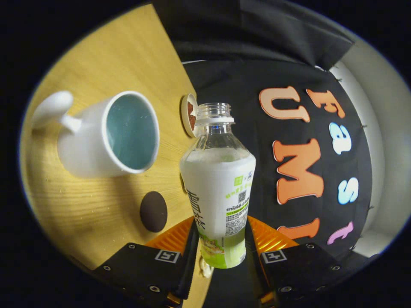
Query: Checking: how far is the black cloth wall located at <309, 141> from the dark round disc located at <154, 211>?
Result: distance from the black cloth wall located at <309, 141> to the dark round disc located at <154, 211> is roughly 66.5 cm
Query: Can you estimate how far the spot at <235, 250> is from the spot at <193, 81>?
Result: The segment joining the spot at <193, 81> and the spot at <235, 250> has a length of 83.7 cm.
Query: Which one's further back, the dark round disc located at <154, 211> or the black cloth wall located at <309, 141>?
Result: Between the black cloth wall located at <309, 141> and the dark round disc located at <154, 211>, the one that lies farther from the camera is the black cloth wall.
Query: What's the depth to the spot at <235, 250>?
Result: Looking through the camera, the spot at <235, 250> is about 10.7 cm away.
Query: I'm wondering how far the spot at <321, 152> is from the spot at <253, 208>.
Result: The direct distance between the spot at <253, 208> and the spot at <321, 152> works out to 44.1 cm.
Query: how far away is the spot at <224, 175> from the spot at <211, 156>
Result: The actual distance between the spot at <211, 156> and the spot at <224, 175> is close to 1.6 cm.
Query: Give me the range from the camera to the spot at <253, 208>.
Result: The photo places the spot at <253, 208> at a depth of 49.5 cm.
